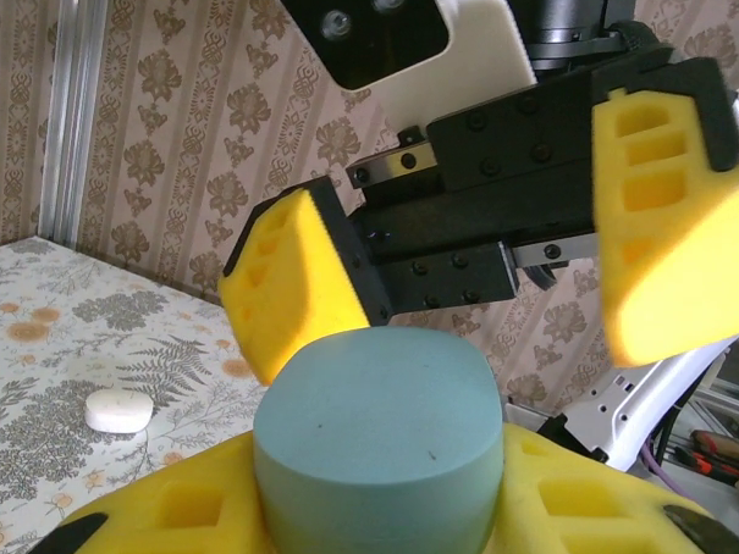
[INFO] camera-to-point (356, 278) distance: 18 centimeters
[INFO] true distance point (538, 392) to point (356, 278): 70 centimeters
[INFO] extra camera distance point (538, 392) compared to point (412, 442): 72 centimeters
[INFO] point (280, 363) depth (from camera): 13 centimeters
